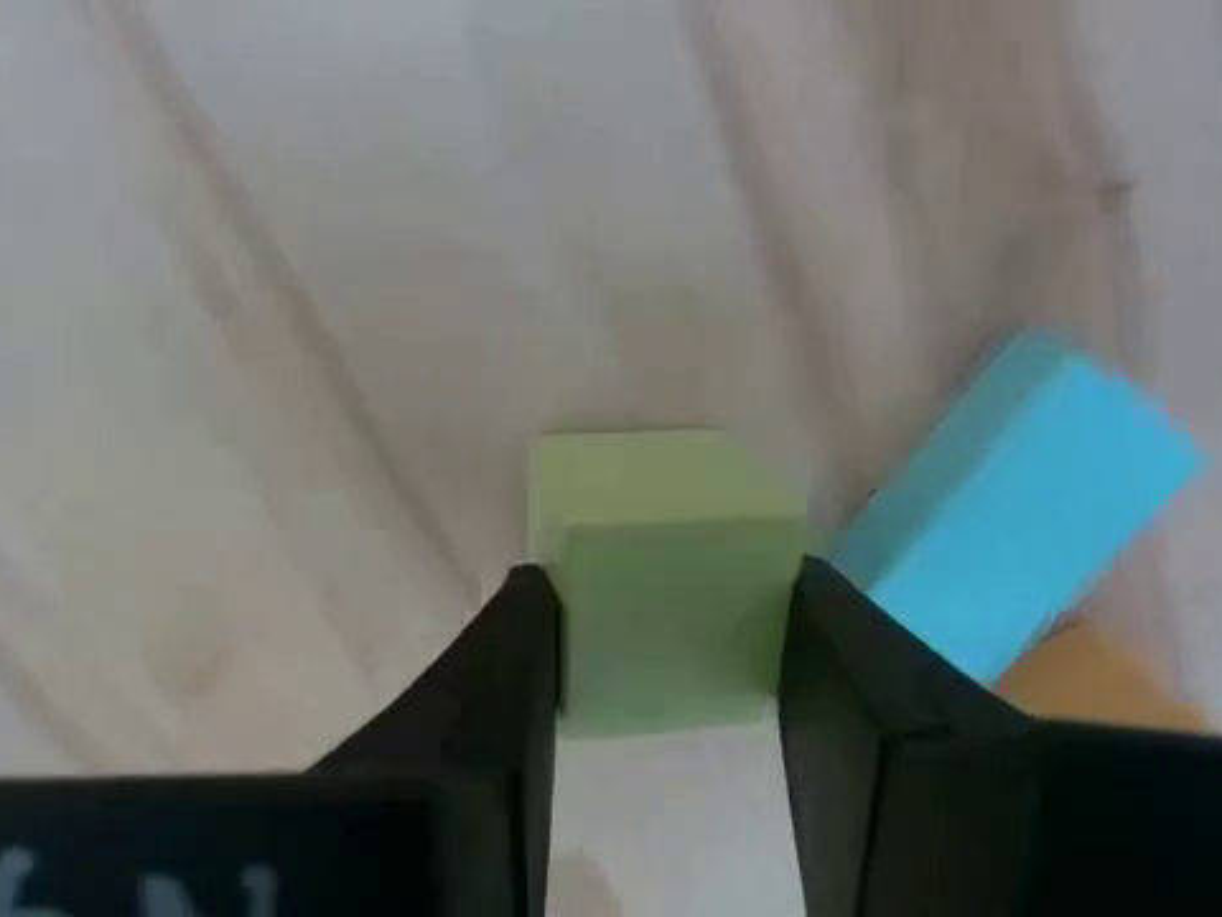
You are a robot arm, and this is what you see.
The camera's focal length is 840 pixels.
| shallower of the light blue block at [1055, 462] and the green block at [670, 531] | The green block. |
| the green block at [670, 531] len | 1.6 in. |
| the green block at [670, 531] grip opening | 1.1 in. |
